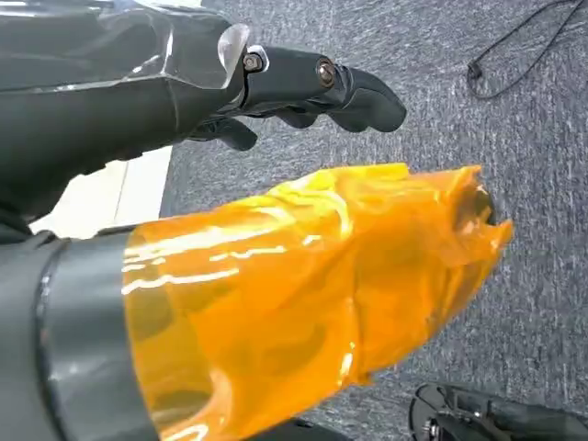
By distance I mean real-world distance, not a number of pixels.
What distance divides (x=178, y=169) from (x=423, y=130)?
684 millimetres

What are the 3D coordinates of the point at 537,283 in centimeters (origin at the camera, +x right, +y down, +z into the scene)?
(31.4, 8.1, 49.5)

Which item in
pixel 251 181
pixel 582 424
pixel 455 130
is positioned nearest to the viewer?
pixel 582 424

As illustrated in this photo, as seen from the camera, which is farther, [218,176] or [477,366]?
[218,176]

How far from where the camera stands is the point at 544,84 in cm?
53.5

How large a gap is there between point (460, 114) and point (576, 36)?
0.173 meters

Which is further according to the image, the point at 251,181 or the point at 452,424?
the point at 251,181

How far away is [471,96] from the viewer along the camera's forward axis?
59.8 cm

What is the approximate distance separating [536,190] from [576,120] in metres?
0.103

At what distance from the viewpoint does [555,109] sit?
1.704 feet

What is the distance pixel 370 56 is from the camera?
736mm

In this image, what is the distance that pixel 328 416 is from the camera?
0.649 metres

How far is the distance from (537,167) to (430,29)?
30.9cm

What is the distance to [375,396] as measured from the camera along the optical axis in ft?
1.987

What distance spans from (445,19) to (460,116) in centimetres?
18.2

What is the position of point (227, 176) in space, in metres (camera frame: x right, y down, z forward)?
(-0.157, -0.103, 0.938)

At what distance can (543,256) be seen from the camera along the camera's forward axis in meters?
0.496

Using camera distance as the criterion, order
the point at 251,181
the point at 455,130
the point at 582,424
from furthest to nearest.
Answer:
the point at 251,181, the point at 455,130, the point at 582,424

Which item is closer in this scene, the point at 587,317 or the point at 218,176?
the point at 587,317

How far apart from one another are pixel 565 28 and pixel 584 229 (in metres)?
0.285

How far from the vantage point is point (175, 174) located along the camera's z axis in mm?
1083

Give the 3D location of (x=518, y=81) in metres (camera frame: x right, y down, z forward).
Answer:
(0.325, -0.201, 0.557)

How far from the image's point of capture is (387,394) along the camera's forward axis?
59.4 centimetres
